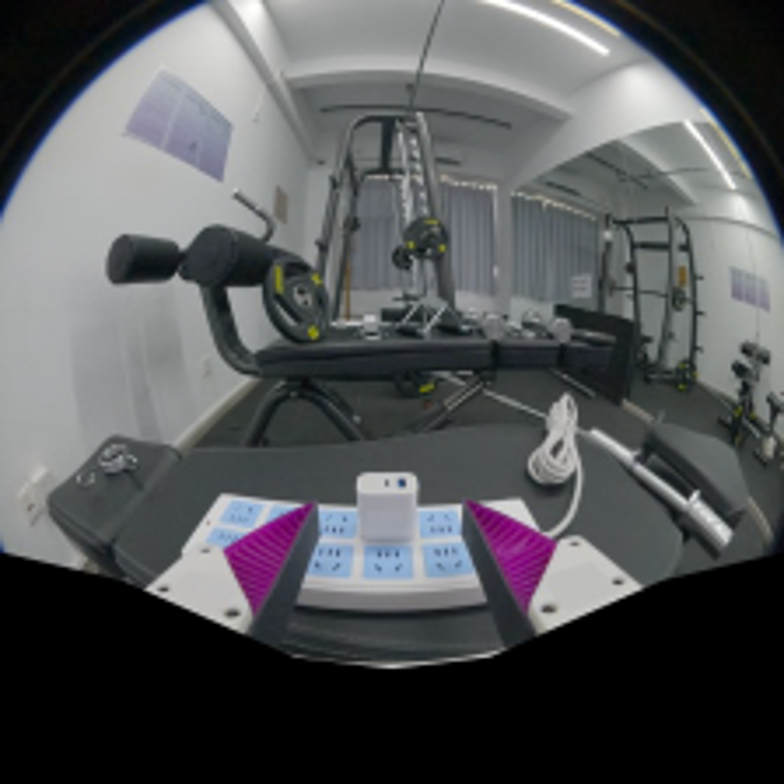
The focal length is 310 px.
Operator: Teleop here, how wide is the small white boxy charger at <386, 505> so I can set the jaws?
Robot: 4.1 centimeters
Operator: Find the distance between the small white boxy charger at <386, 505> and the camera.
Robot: 21.3 centimeters
